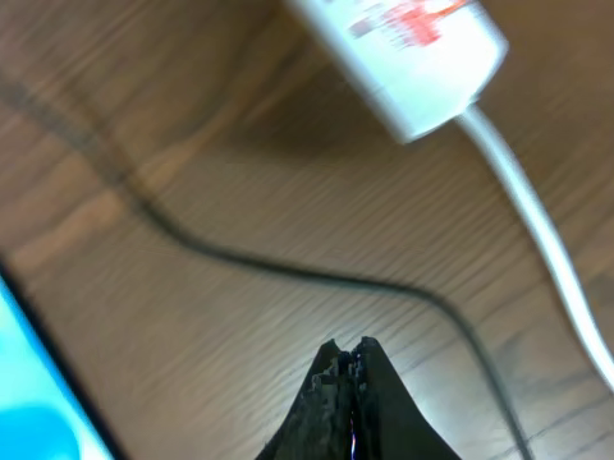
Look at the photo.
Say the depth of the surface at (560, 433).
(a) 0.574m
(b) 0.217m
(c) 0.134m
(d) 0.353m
b
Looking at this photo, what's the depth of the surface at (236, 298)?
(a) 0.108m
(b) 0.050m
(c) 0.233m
c
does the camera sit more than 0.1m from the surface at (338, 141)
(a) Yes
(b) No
a
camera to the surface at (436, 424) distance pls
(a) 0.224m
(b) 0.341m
a
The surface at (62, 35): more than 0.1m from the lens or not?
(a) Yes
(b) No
a
